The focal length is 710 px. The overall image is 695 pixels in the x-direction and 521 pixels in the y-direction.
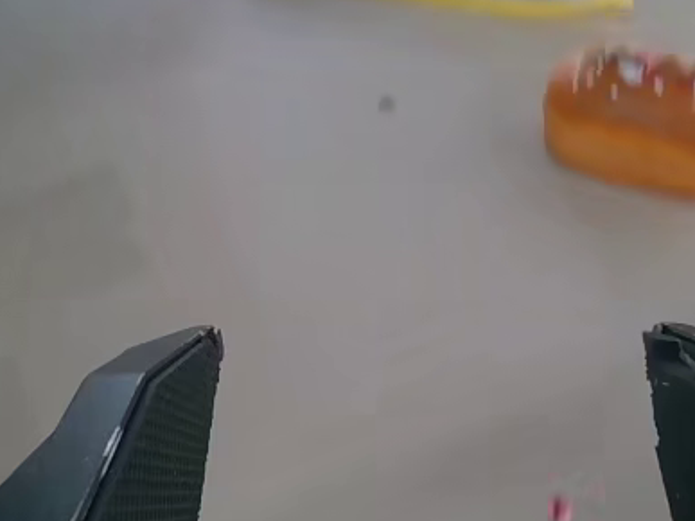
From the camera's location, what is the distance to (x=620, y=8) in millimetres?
333

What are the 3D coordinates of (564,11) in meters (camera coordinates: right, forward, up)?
(0.102, 0.331, 0.117)

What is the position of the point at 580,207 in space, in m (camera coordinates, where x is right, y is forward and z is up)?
(0.086, 0.261, 0.020)

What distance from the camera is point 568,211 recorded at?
0.260m

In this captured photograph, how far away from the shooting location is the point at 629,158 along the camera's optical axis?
0.846 feet

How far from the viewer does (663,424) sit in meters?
0.093

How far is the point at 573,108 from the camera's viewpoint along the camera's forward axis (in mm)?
254

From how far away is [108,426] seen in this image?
0.227 ft

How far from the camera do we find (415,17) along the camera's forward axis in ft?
1.085

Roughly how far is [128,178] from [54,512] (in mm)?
227

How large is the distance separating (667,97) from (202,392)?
21.0 centimetres

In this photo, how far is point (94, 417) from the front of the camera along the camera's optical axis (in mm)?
71

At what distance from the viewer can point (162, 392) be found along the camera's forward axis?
0.254 ft

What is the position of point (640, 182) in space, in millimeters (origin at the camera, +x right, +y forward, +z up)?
(109, 263, 29)
